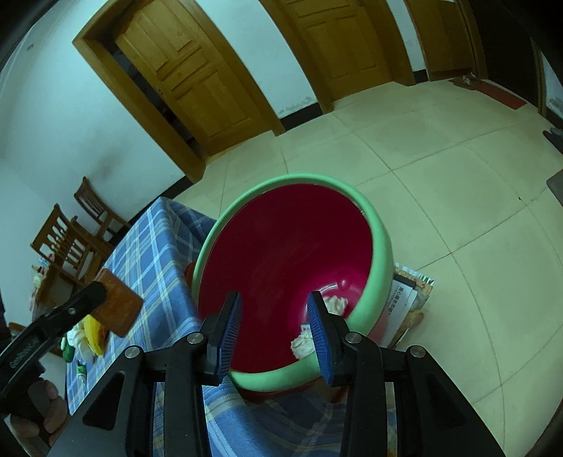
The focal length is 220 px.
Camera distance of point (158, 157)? Maybe 1.686 m.
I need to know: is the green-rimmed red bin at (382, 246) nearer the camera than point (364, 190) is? Yes.
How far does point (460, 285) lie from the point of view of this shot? Estimated at 0.492 m.
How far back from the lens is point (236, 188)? About 1.472 m.
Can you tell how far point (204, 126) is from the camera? About 1.866 m from the camera.
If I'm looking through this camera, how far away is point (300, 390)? The depth is 0.256 m.
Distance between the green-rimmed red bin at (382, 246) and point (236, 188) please About 1.415 m.
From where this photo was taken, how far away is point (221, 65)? That's 1.317 m.
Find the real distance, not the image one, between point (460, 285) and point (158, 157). Best guess: 2.243 m.
